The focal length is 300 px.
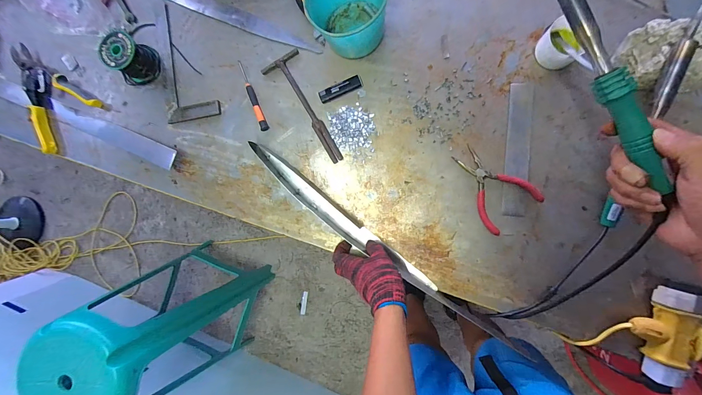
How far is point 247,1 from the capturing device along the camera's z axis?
59.2 centimetres

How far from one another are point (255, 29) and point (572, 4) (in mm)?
521

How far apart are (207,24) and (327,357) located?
4.178 feet

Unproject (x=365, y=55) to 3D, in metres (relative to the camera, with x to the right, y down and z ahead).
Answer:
(0.026, -0.257, 0.541)

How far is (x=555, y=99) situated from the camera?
496 mm

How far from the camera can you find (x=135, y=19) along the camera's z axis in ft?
2.04

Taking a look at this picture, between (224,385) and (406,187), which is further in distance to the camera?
(224,385)

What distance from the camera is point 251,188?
1.908 feet

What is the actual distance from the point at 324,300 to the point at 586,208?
107.4 cm

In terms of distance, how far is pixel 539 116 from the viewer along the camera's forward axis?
0.50m

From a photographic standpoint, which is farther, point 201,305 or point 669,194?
point 201,305

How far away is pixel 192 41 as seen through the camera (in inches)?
23.95

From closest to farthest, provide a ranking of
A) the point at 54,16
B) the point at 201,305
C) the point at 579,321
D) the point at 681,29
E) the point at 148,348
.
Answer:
the point at 681,29
the point at 579,321
the point at 54,16
the point at 148,348
the point at 201,305

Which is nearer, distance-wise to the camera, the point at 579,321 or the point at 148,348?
the point at 579,321

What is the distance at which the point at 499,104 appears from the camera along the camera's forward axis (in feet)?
1.70

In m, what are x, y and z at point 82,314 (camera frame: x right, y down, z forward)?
(-0.641, 0.280, 0.718)

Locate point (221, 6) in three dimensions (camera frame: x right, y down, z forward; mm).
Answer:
(-260, -382, 600)

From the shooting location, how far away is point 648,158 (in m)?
0.28

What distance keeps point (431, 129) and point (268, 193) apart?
1.069 ft

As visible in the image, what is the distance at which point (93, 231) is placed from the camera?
60.06 inches

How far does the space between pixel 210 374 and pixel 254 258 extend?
0.48 metres

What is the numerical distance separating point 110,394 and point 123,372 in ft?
0.17

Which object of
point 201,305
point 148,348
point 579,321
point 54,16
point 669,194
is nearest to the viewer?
point 669,194
